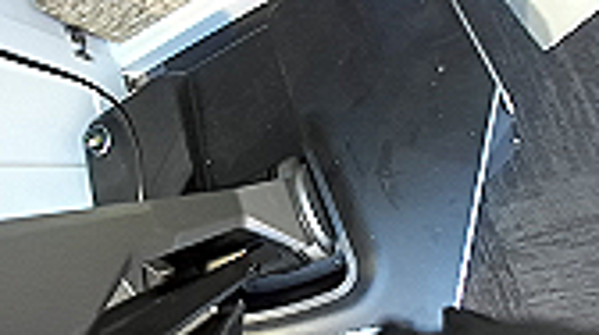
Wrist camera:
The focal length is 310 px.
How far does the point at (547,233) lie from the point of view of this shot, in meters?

0.597

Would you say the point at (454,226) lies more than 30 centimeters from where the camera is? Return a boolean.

True

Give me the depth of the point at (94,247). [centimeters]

13.8

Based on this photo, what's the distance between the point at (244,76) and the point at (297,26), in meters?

0.125

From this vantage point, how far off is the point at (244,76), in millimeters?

527

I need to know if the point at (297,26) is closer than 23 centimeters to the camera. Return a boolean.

False

